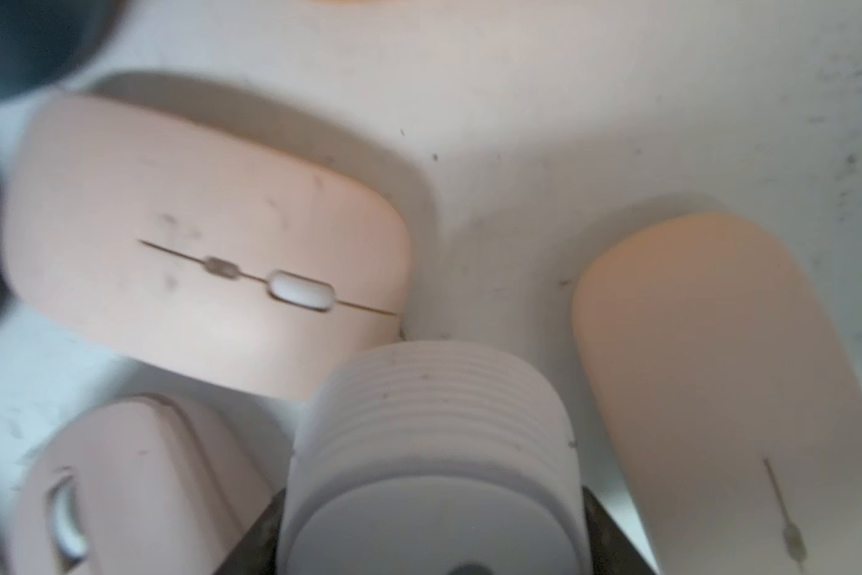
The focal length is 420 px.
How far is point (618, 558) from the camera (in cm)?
7.2
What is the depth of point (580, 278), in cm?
10.8
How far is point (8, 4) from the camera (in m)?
0.090
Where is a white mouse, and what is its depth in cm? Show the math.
Location: (725, 386)
Opposite edges: (625, 479), (860, 391)
Size in the image = √((860 − 625)² + (479 − 391)²) = 251 px
Real size ≈ 5.6 cm
Distance = focal length × real size / size in the image = 420 × 5.6 / 251 = 9.4 cm
